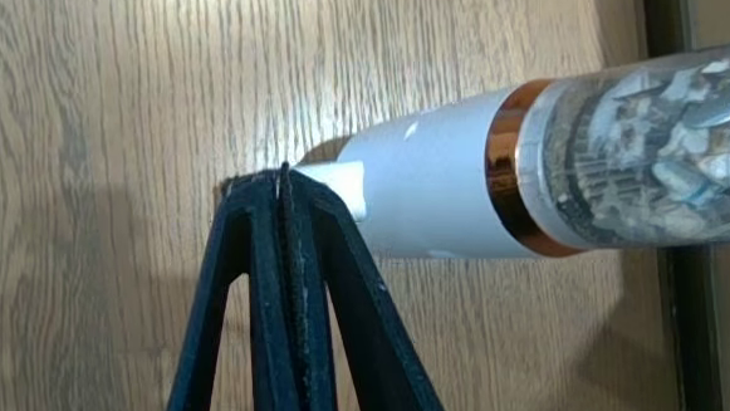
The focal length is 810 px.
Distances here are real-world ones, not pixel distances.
The segment joining point (505, 153) and point (696, 220) has a length of 7.5 centimetres.
The image puts point (559, 279) at a depth of 58.2 centimetres.
Measured point to point, point (513, 175) and point (205, 9) are 28.5 centimetres apart.
The real-world distance between point (60, 92) and point (661, 299) is approximately 43.3 centimetres.
The depth of point (60, 92) is 51.3 centimetres.
